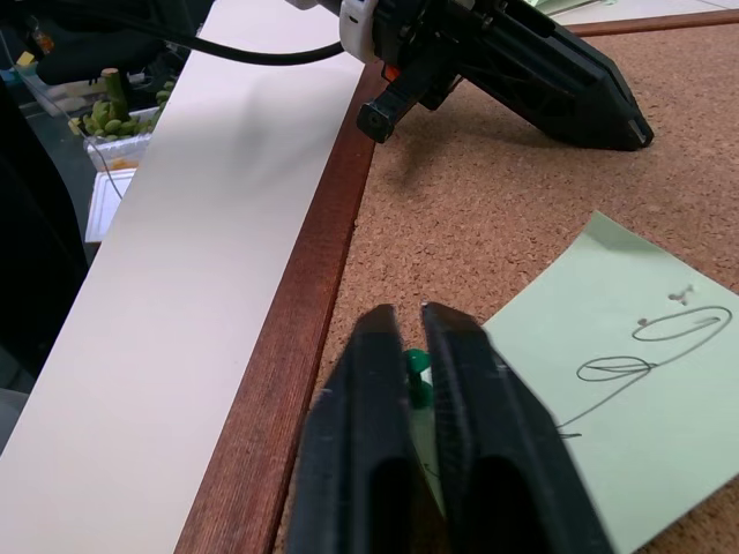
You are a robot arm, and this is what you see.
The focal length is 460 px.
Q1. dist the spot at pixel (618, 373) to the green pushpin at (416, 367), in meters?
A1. 0.044 meters.

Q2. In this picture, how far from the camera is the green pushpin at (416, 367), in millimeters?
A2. 96 millimeters.

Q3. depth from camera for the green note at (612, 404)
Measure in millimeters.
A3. 93 millimeters.

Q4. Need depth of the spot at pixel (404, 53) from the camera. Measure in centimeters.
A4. 17.0 centimeters.

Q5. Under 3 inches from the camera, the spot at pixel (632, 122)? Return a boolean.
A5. False

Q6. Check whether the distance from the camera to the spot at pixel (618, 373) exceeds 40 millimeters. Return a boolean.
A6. True

